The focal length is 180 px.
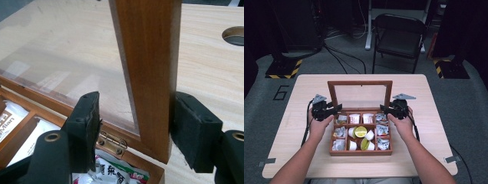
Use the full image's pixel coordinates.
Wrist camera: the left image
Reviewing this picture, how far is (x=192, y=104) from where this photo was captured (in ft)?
0.26

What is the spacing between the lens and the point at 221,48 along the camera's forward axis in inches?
10.09

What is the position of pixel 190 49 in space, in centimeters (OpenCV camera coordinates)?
(9.9, -6.1, 26.6)

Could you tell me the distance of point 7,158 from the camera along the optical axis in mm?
156

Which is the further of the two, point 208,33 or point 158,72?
point 208,33

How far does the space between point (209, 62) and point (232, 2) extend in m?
1.54

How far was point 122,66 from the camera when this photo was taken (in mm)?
73

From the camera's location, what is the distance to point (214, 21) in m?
0.30

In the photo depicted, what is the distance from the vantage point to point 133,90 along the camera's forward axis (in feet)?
0.25

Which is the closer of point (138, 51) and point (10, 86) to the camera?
point (138, 51)

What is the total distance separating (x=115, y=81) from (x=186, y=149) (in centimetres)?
4.3

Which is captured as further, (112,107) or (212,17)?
(212,17)

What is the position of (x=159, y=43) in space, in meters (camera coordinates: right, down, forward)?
(0.011, -0.015, 0.056)

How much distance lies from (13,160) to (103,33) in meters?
0.15

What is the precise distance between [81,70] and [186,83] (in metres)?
0.17

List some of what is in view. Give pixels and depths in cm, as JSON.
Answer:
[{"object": "hinge", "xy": [111, 141], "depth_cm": 13.8}]

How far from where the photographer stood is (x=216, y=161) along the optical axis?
0.228 feet

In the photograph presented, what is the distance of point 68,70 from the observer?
10.0 centimetres
